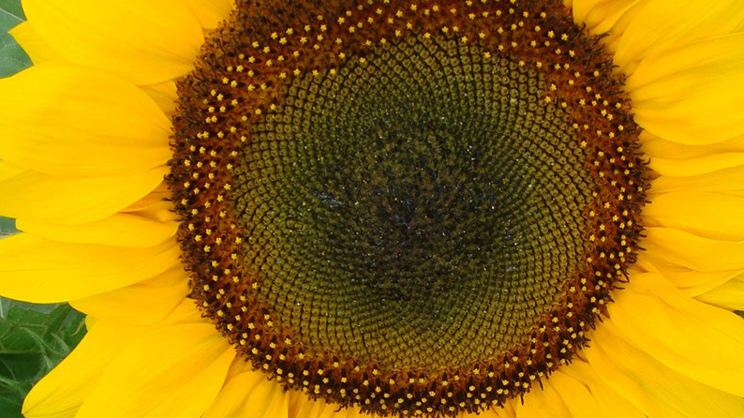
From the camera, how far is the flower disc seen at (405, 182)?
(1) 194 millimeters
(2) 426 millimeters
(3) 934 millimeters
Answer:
2
